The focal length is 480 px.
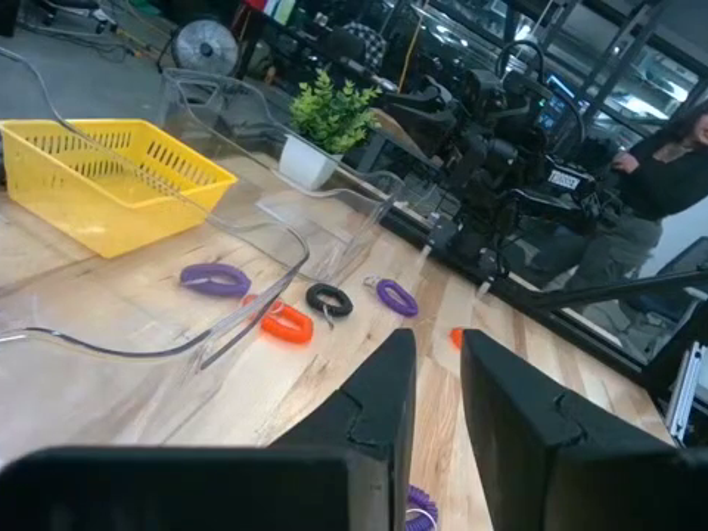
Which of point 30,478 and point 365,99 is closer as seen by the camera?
point 30,478

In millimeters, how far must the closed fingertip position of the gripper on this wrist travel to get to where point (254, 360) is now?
278

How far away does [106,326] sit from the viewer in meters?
0.326

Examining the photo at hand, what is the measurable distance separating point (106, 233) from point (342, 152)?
42.2 centimetres

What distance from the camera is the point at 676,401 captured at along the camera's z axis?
0.651 meters

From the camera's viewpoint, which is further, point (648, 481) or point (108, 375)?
point (108, 375)

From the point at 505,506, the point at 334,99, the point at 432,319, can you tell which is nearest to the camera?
the point at 505,506

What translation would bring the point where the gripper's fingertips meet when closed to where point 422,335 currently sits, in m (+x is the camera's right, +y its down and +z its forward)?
(0.057, 0.058, 0.418)

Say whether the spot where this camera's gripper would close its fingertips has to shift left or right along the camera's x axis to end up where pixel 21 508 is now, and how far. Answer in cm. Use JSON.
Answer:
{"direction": "left", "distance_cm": 4.6}

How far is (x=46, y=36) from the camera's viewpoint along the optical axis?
146.69 inches

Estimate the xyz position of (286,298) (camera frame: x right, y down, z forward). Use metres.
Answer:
(-0.062, 0.031, 0.458)

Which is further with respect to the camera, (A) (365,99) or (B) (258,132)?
(B) (258,132)

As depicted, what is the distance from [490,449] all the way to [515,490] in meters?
0.012

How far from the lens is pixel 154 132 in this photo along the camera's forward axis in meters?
0.492

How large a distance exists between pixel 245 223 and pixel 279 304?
0.155 meters

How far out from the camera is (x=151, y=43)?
14.846 ft

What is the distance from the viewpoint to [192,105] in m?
0.585

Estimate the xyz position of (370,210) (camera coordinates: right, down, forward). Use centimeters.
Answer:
(3.0, -9.2, 79.7)

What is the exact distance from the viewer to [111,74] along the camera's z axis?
145.00 inches

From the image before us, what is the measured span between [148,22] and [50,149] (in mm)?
5162

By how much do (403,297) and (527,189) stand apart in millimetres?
276

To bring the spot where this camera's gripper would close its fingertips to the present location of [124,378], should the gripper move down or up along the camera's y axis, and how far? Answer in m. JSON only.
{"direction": "down", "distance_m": 0.048}

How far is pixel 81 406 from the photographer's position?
27.0cm

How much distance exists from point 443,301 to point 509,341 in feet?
0.346

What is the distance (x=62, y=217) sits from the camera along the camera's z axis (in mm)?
373

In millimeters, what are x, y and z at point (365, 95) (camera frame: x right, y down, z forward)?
(17, -249, 701)

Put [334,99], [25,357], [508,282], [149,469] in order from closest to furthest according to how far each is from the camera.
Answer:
1. [149,469]
2. [25,357]
3. [334,99]
4. [508,282]
